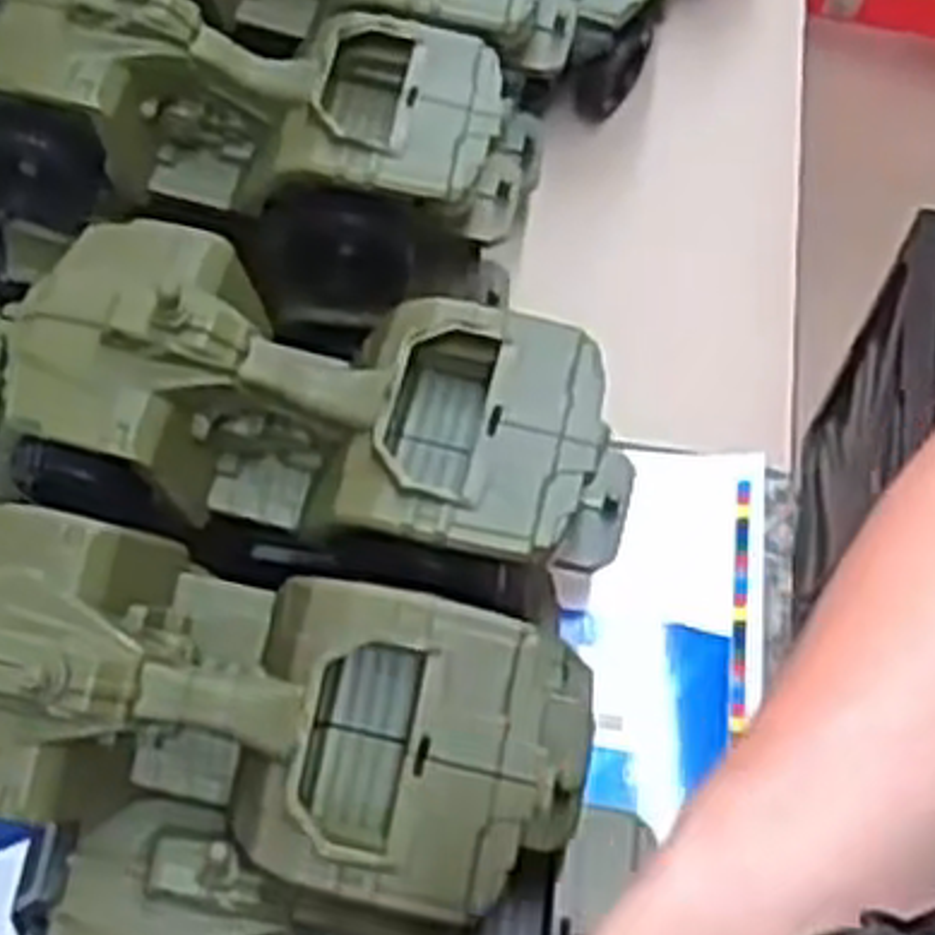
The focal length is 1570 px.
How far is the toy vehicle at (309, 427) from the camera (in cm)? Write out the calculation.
Endpoints: (6, 329), (632, 490)
Actual size ≈ 19.5 cm
Apparent size = √((632 - 6)² + (490 - 329)²) = 646 px
Distance from the camera = focal length · actual size / apparent size = 1570 · 19.5 / 646 = 47.4 cm
